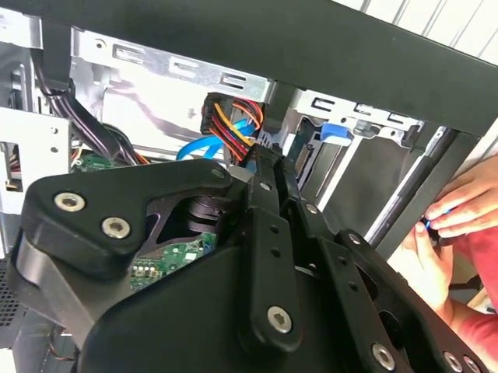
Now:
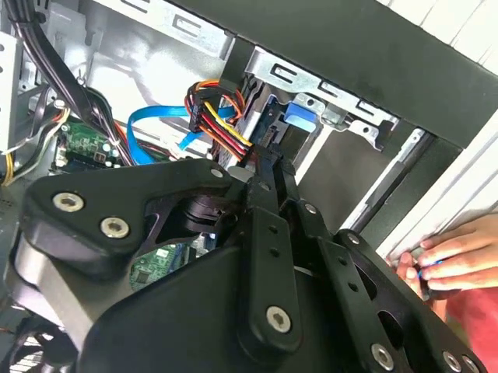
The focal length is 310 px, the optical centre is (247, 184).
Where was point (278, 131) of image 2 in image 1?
[314, 148]
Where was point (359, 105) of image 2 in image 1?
[390, 117]
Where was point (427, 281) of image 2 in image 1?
[437, 231]
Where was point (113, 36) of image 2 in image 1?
hidden
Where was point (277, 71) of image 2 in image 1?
[317, 103]
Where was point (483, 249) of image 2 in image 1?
[484, 194]
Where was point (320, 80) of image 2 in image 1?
[356, 103]
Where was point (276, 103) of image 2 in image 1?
[310, 125]
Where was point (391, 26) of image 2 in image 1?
[419, 48]
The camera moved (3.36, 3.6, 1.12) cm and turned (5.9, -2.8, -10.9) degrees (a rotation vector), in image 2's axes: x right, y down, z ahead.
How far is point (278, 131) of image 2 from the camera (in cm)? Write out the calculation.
Match in image 1: (314, 148)
Lens distortion: small
With the camera's turn undone = (314, 148) rotated by (-5.9, 2.8, 10.9) degrees = (332, 194)
Disparity in y = 194 - 131 = 63 px
Pixels from centre = 194 - 184 = 10 px
Depth = (focal length * move down - pixels from centre * move ahead) / disparity = (310 * 3.6 - 10 * 1.12) / 63 = (1116 - 11.2) / 63 = 1104.8 / 63 = 17.5 cm
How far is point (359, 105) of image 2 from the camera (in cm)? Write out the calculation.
Match in image 1: (390, 117)
Lens distortion: small
With the camera's turn undone = (390, 117) rotated by (-5.9, 2.8, 10.9) degrees = (414, 178)
Disparity in y = 178 - 105 = 73 px
Pixels from centre = 178 - 184 = -6 px
Depth = (focal length * move down - pixels from centre * move ahead) / disparity = (310 * 3.6 - (-6) * 1.12) / 73 = (1116 - (-6.72)) / 73 = 1122.72 / 73 = 15.4 cm
